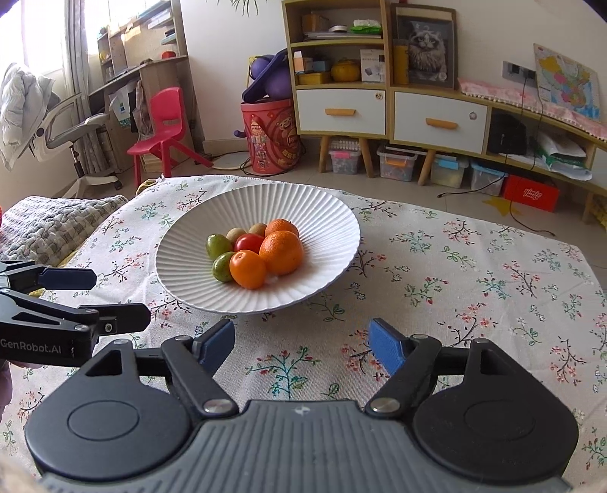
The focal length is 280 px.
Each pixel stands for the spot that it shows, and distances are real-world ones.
- Euclidean point (337, 330)–point (99, 105): 87.1 inches
- more distant: point (340, 161) or point (337, 330): point (340, 161)
- point (288, 302) vs point (416, 262) farther: point (416, 262)
- point (340, 161) / point (452, 223) distance: 35.7 inches
- line length point (416, 262) to point (288, 302): 6.2 inches
- sensor-to-point (452, 223) distance: 13.1 inches
- point (99, 105) distance to camera: 55.4 inches
